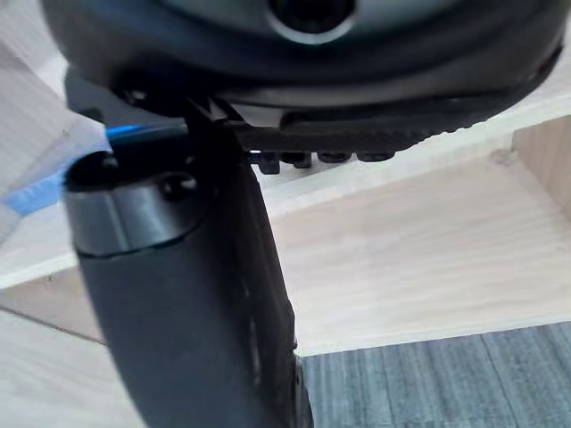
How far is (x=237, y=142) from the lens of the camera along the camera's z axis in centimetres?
6.9

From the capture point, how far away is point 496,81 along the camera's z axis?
0.049m

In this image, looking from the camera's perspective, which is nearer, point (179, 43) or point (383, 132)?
point (179, 43)

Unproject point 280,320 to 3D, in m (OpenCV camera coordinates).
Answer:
(-0.003, 0.027, 0.073)

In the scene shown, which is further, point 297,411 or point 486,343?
point 486,343

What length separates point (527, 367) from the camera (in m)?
0.450

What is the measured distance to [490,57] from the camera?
1.71 inches

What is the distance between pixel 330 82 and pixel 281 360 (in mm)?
66

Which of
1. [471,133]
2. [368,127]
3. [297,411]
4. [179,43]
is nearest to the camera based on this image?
[179,43]

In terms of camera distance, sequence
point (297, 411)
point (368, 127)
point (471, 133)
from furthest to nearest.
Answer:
point (471, 133)
point (297, 411)
point (368, 127)

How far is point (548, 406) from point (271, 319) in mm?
598

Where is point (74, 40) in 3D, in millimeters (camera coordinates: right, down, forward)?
(-38, -31, 46)

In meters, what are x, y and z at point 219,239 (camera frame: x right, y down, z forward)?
(-0.014, 0.004, 0.052)

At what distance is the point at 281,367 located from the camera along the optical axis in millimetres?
70

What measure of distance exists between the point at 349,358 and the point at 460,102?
1.988 ft

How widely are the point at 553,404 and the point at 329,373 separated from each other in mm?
369

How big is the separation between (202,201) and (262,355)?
3.8 cm

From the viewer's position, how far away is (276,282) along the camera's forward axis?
7.5 cm

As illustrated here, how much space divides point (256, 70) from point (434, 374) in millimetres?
608

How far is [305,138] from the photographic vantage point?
0.071 meters

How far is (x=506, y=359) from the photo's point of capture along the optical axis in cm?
46.7

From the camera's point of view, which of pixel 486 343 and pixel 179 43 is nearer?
pixel 179 43

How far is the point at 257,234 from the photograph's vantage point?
0.067 m
